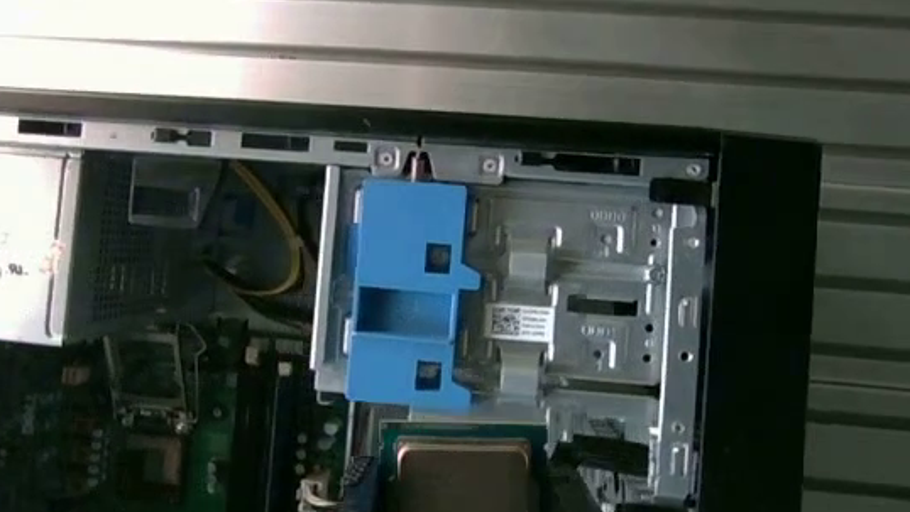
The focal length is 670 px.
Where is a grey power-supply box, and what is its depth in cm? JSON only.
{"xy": [9, 245], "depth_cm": 27.3}
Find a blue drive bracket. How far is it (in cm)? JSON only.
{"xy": [411, 279], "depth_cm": 24.5}
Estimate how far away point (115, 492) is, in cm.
40.7
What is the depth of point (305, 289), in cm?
41.3
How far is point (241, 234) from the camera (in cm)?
42.0
